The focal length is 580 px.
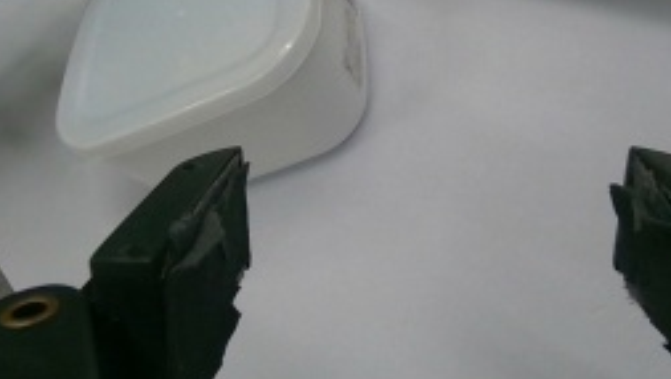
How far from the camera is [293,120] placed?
22.2cm

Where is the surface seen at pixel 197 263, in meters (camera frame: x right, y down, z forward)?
(-0.018, 0.010, 0.080)

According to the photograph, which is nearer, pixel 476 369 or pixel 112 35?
pixel 476 369

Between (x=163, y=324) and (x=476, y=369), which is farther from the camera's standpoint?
(x=476, y=369)

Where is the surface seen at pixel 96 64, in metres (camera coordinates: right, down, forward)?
(-0.101, -0.054, 0.252)

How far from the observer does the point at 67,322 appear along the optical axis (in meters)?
0.069

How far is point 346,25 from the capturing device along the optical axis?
23.1 cm

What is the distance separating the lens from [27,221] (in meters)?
0.337

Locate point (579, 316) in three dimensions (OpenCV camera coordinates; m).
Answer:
(0.077, 0.040, 0.179)

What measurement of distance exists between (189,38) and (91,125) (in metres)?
0.052

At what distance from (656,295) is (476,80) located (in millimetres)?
162

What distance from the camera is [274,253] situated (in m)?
0.248

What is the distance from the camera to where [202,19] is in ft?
0.755

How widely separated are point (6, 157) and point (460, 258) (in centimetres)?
30.4

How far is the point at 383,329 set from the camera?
0.210 meters

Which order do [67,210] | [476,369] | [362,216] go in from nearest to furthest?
[476,369] → [362,216] → [67,210]

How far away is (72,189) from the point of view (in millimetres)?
331

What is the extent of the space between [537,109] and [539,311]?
7.7cm

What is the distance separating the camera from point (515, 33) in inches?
9.20

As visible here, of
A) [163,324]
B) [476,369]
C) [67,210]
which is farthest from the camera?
[67,210]

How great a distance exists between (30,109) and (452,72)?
28.7cm

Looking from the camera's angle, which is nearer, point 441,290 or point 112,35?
point 441,290

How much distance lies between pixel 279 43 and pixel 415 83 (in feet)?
0.238
